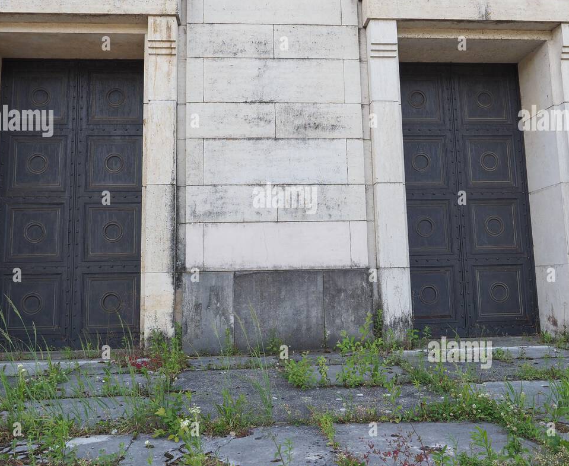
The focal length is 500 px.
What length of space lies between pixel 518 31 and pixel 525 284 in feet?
12.5

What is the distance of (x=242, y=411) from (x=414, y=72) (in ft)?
20.5

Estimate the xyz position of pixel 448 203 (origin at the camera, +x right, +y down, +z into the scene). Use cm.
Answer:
(254, -45, 772)

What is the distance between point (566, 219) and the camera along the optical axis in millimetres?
7007

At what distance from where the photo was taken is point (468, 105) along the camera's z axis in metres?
7.97

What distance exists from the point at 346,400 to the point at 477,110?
5780mm

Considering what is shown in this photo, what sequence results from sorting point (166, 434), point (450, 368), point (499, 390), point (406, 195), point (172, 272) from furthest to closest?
1. point (406, 195)
2. point (172, 272)
3. point (450, 368)
4. point (499, 390)
5. point (166, 434)

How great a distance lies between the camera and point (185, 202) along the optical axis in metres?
6.64

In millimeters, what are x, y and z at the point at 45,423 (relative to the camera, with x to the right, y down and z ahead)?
(-1606, 1279, 3363)

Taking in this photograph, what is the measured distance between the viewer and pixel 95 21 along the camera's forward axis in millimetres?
6798

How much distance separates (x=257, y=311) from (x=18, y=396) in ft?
10.1

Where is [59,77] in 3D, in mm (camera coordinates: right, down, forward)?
(-3420, -2366, 7540)

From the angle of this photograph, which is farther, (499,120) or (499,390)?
(499,120)

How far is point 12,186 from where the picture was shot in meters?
7.31

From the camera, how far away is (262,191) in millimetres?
6712

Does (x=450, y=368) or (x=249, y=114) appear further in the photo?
(x=249, y=114)

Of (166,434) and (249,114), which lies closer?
(166,434)

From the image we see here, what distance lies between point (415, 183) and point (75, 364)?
5323 millimetres

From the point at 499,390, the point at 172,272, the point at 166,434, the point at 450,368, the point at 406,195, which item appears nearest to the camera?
the point at 166,434

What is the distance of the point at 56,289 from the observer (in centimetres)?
717

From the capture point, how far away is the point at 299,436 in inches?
127

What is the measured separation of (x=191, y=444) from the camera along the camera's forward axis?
9.77ft

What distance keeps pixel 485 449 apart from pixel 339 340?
3.65 metres
